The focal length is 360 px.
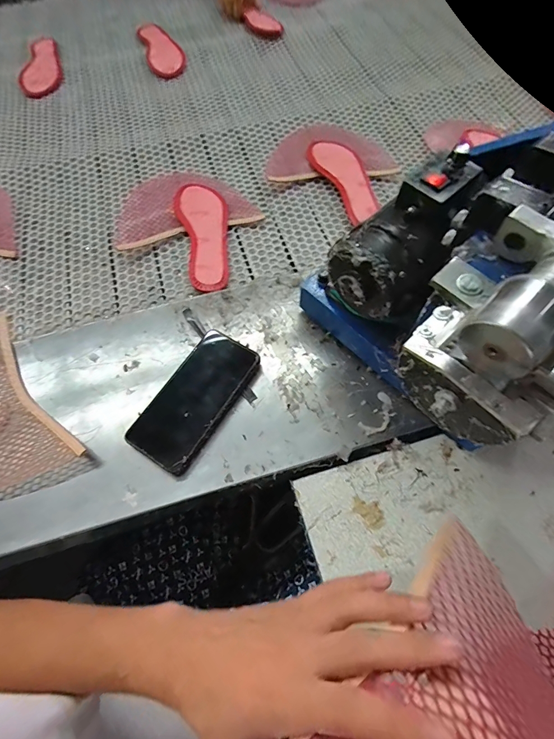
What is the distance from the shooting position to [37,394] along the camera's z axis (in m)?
0.432

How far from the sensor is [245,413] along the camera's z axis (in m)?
0.419

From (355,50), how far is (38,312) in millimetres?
866

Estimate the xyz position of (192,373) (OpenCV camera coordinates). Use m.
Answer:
(-0.099, 0.004, 0.422)

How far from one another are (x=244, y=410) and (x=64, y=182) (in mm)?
547

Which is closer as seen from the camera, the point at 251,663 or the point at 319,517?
the point at 251,663

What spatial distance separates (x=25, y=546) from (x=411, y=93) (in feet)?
3.171

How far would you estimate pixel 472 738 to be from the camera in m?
0.174

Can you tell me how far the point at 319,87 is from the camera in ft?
2.454

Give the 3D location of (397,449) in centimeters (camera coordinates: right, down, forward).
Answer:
(13.4, 8.9, 40.1)

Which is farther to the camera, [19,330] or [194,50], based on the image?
[194,50]

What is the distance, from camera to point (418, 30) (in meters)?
0.831

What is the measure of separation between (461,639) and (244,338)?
354mm

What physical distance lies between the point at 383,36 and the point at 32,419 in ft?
3.463

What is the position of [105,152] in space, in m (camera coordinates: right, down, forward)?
(-0.313, -0.396, 0.659)

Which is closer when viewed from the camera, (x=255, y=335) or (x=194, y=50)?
(x=255, y=335)

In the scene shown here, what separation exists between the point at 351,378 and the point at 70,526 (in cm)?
33.9

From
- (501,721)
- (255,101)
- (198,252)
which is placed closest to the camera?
(501,721)

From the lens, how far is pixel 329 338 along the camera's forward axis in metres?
0.460

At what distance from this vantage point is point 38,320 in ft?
1.669

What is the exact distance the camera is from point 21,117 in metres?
0.754

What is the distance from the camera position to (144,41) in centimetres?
82.4

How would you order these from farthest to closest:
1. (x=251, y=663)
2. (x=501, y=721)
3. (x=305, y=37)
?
1. (x=305, y=37)
2. (x=251, y=663)
3. (x=501, y=721)
